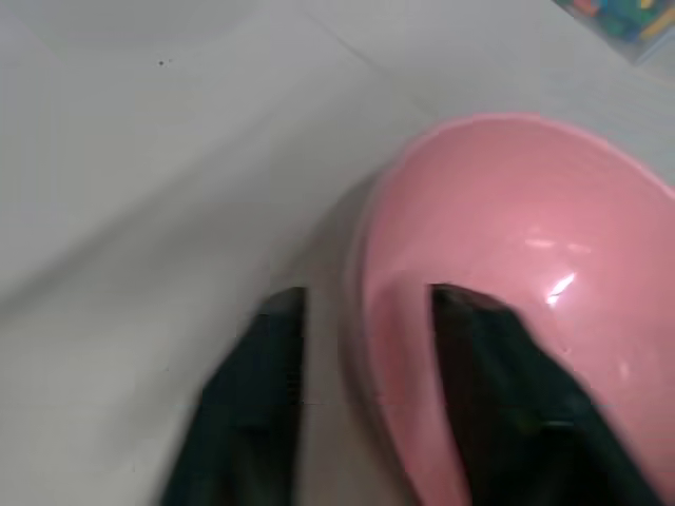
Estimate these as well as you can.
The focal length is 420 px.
The camera is separated from point x=220, y=294 by 136 mm.
The range from the camera to point x=98, y=375 is 116 mm.
The z-distance from the camera to the pink bowl at x=528, y=264 is 149 mm.
Looking at point x=52, y=376 and point x=268, y=257, what sits nearer the lens is point x=52, y=376.
Of point x=565, y=153 and point x=45, y=363, the one farther from the camera is point x=565, y=153.
From the viewpoint of this photo, point x=249, y=205 is 154 mm away.
The vector from the pink bowl at x=528, y=264 to point x=220, y=294 has a length of 109 mm.
